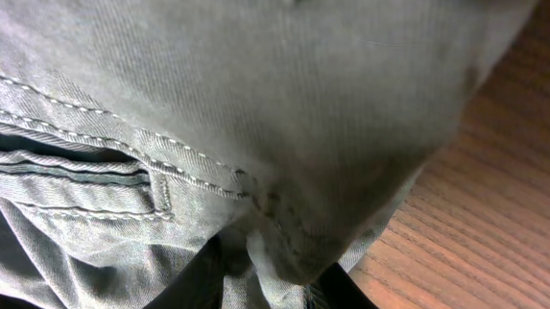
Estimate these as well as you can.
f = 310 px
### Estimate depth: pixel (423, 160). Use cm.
Roughly 9.1 cm.

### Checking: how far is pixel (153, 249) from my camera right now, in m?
Depth: 0.123 m.

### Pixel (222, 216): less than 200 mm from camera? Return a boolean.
True

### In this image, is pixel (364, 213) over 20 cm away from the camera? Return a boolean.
False

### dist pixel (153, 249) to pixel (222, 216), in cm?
About 4.3 cm.

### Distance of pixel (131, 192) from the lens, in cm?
That's 10.5 cm.

